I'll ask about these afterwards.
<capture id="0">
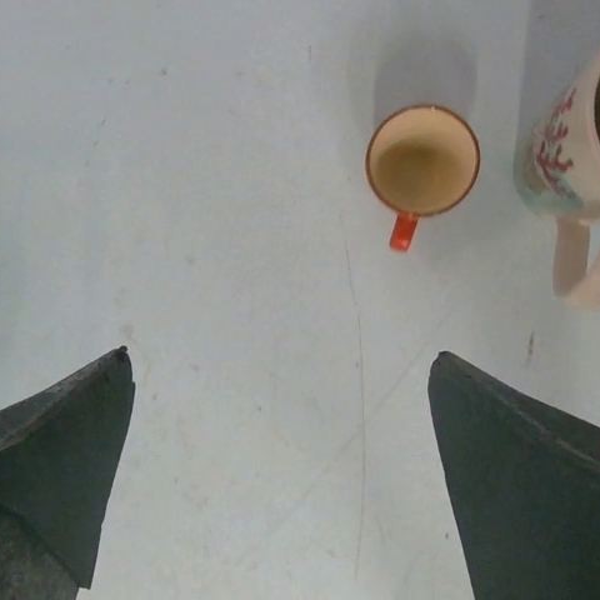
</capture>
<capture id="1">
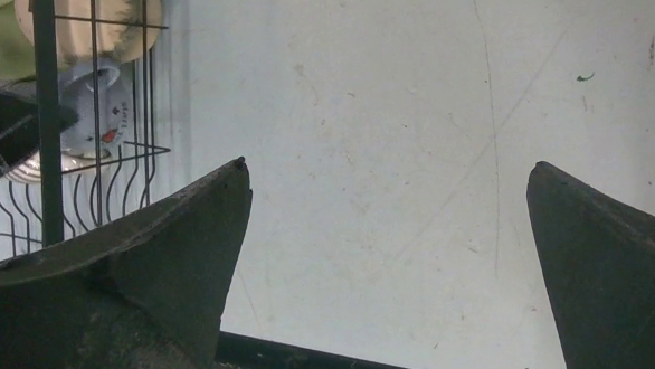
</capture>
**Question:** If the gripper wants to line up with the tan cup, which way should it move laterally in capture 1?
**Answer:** Left

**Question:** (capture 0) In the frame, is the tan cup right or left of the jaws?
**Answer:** Right

